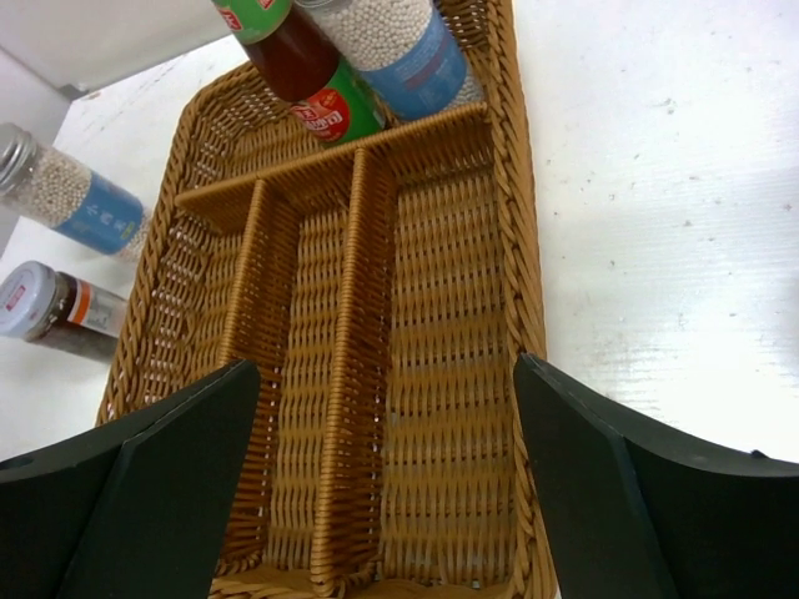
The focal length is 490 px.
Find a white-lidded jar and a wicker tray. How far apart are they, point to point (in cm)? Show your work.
White-lidded jar: at (48, 187), depth ≈ 37.2 cm
Wicker tray: at (367, 267), depth ≈ 29.8 cm
Gap in the image plane ≈ 25.9 cm
Depth gap = 37.2 − 29.8 = 7.4 cm
Total distance = √(gap in the image plane² + depth gap²) = √(25.9² + 7.4²) = 26.9 cm
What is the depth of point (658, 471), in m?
0.07
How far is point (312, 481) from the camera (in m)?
0.30
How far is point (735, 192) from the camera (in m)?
0.26
